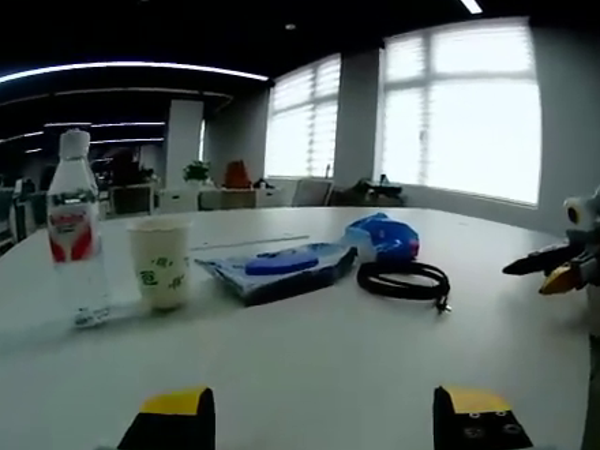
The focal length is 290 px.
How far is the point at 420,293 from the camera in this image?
0.999 feet

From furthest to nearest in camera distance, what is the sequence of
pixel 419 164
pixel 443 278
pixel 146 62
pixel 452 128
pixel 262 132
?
1. pixel 262 132
2. pixel 146 62
3. pixel 419 164
4. pixel 452 128
5. pixel 443 278

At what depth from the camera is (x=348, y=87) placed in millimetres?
3325

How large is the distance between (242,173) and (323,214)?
2.84 metres

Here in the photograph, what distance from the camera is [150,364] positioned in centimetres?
17.8

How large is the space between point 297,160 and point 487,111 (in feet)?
9.20

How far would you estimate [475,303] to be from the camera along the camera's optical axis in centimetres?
29.8

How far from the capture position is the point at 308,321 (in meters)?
0.26

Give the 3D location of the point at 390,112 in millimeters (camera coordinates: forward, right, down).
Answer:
(2883, 951, -1253)

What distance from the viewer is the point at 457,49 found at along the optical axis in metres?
2.10

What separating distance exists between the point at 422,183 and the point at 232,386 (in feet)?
9.09

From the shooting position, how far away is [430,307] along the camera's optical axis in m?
0.29

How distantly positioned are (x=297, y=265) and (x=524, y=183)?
2.23 metres

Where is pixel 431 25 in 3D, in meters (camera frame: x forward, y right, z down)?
(2.272, 1.278, -2.170)

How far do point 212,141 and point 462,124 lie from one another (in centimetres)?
516.4

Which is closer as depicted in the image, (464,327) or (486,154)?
(464,327)

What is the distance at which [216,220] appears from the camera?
901mm

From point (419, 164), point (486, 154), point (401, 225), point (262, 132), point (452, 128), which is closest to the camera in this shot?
point (401, 225)

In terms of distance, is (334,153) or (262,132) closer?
(334,153)

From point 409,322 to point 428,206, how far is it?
97.18 inches

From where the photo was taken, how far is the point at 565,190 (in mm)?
1390

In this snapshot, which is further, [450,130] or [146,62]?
[146,62]

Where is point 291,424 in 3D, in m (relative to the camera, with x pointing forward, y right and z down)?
(0.133, -0.008, 0.110)
